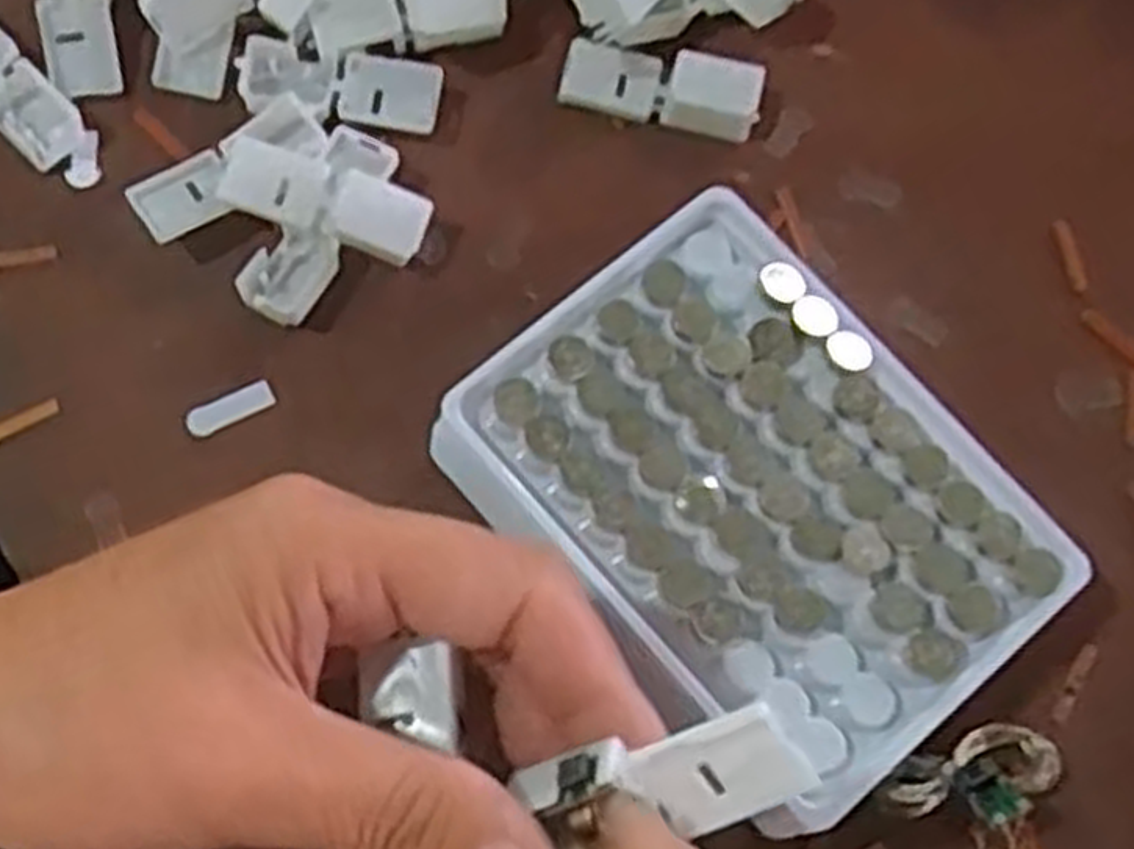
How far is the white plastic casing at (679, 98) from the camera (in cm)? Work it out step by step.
Edge pixels: (564, 64), (760, 107)
Physical size ~ 5.7 cm
Size in the image = sqrt((760 - 564)**2 + (107 - 64)**2) = 201 px
Focal length ~ 1240 px
Distance from the camera = focal length * physical size / size in the image = 1240 * 5.7 / 201 = 35.2 cm
